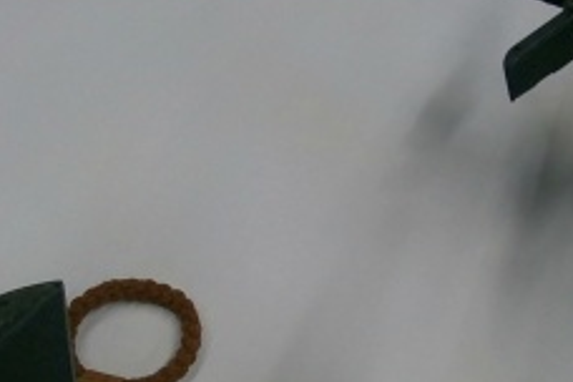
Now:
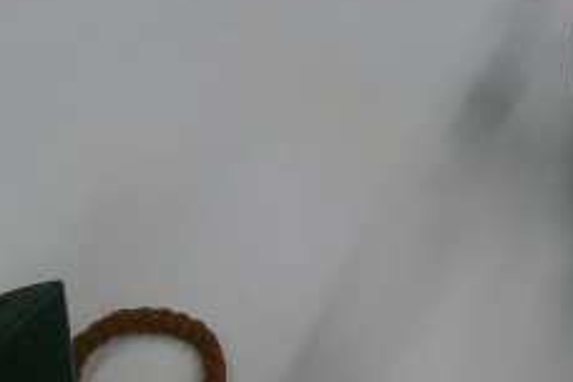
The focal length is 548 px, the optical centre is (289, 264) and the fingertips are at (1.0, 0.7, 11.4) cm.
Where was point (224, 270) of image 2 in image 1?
[202, 250]
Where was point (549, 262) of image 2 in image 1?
[491, 254]
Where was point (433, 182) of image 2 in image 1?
[389, 183]
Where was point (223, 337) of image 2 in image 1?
[199, 304]
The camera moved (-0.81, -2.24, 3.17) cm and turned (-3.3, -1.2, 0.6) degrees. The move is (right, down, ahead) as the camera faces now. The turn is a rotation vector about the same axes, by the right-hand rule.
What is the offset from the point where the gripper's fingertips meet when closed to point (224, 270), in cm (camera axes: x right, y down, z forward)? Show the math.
Match in image 1: (202, 250)
Lens distortion: small
Corrected for the turn = (202, 250) rotated by (3.3, 1.2, -0.6) degrees = (213, 219)
Disparity in y = 219 - 270 = -51 px
Pixels from centre = 219 - 264 = -45 px
Depth = (focal length · move down - pixels from centre · move ahead) / disparity = (548 · (-2.24) - (-45) · 3.17) / (-51) = (-1227.52 - (-142.65)) / (-51) = -1084.87 / (-51) = 21.3 cm
Right of the camera = (x - centre x) · depth / focal length = (224 - 289) · 21.3 / 548 = -2.5 cm
Down from the camera = (y - centre y) · depth / focal length = (270 - 264) · 21.3 / 548 = 0.2 cm
From the fingertips = (right, down, depth) - fingertips = (-2.5, 0.2, 21.3) - (1.0, 0.7, 11.4) = (-3.5, -0.5, 9.9) cm
Between the fingers? no
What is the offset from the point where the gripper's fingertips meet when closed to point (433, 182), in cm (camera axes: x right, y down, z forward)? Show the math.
Match in image 1: (389, 183)
Lens distortion: small
Corrected for the turn = (389, 183) rotated by (3.3, 1.2, -0.6) degrees = (401, 149)
Disparity in y = 149 - 182 = -33 px
Pixels from centre = 149 - 264 = -115 px
Depth = (focal length · move down - pixels from centre · move ahead) / disparity = (548 · (-2.24) - (-115) · 3.17) / (-33) = (-1227.52 - (-364.55)) / (-33) = -862.97 / (-33) = 26.2 cm
Right of the camera = (x - centre x) · depth / focal length = (433 - 289) · 26.2 / 548 = 6.9 cm
Down from the camera = (y - centre y) · depth / focal length = (182 - 264) · 26.2 / 548 = -3.9 cm
From the fingertips = (right, down, depth) - fingertips = (6.9, -3.9, 26.2) - (1.0, 0.7, 11.4) = (5.9, -4.6, 14.8) cm
Between the fingers? no
